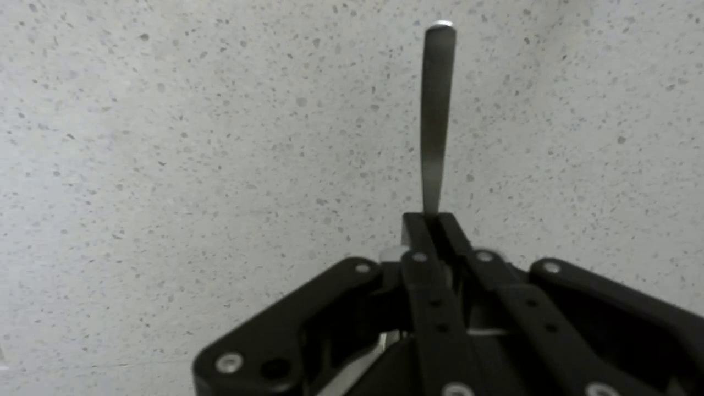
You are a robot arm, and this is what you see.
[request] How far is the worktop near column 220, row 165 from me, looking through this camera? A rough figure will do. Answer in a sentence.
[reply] It's roughly 9 inches from the lens.
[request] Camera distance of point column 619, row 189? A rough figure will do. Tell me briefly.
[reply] Somewhere near 9 inches.
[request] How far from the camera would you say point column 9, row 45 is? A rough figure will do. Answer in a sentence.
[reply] I'd estimate 8 inches.
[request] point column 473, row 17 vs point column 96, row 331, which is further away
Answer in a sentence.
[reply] That's point column 96, row 331.
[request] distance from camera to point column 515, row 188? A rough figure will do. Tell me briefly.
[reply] Approximately 9 inches.
